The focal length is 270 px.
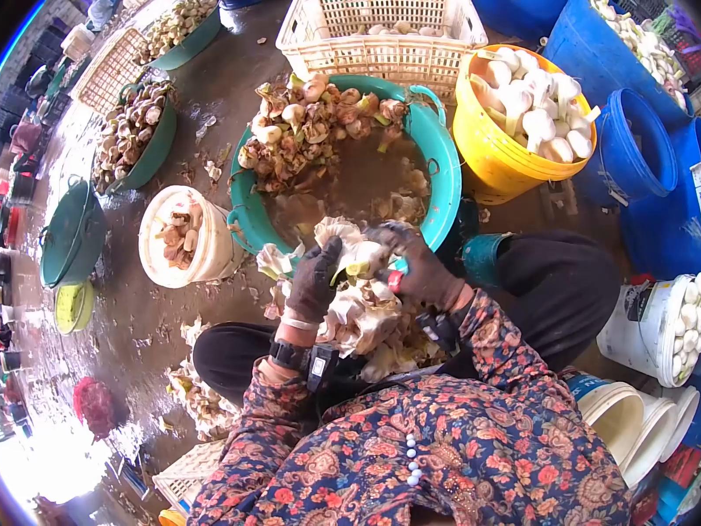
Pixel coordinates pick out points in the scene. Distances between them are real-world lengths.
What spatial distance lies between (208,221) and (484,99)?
2.041ft

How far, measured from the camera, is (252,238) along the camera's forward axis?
0.583 m

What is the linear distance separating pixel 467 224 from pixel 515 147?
1.004 feet

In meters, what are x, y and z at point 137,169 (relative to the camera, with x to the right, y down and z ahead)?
(-0.765, -0.335, 0.701)

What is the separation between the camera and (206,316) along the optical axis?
79.9cm

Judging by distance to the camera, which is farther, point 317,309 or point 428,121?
point 428,121

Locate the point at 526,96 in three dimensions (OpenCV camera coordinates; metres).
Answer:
(0.283, -0.274, 0.309)

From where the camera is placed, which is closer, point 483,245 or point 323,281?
point 323,281

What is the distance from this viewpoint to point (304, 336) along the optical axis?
0.369m

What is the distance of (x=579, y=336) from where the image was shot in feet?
0.933

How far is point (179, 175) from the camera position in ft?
2.724

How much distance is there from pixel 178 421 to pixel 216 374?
2.628ft

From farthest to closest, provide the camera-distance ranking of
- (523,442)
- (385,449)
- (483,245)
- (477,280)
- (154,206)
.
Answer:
(154,206) > (477,280) > (483,245) > (385,449) > (523,442)

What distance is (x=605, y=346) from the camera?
545mm

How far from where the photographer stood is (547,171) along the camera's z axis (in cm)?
35.3

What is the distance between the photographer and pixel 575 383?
1.401 ft

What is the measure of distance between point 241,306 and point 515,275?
730mm

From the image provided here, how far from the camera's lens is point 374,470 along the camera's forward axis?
0.165 metres

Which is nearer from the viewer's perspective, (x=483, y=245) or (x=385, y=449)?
(x=385, y=449)

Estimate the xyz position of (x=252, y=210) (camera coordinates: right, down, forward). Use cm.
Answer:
(-23.8, -12.7, 62.1)

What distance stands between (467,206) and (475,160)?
0.563ft

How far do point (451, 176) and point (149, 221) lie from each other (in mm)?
789

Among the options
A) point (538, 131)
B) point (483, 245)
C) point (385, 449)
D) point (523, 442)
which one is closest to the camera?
point (523, 442)
